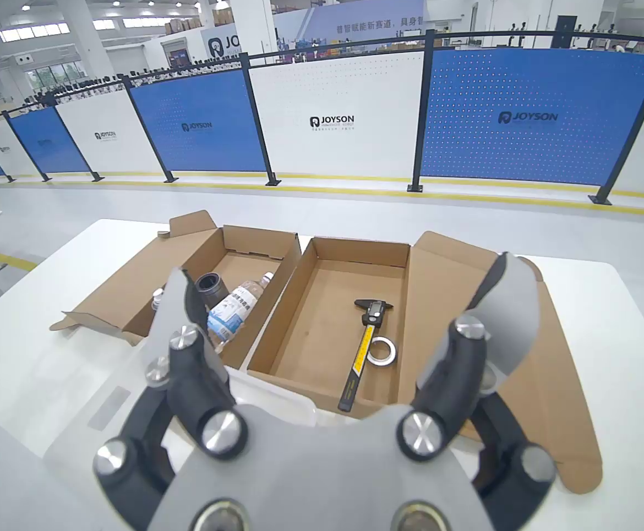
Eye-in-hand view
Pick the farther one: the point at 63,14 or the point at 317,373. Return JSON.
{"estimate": "point at 63,14"}
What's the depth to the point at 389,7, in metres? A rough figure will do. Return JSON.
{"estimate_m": 2.4}
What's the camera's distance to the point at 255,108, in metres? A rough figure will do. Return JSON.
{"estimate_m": 2.4}
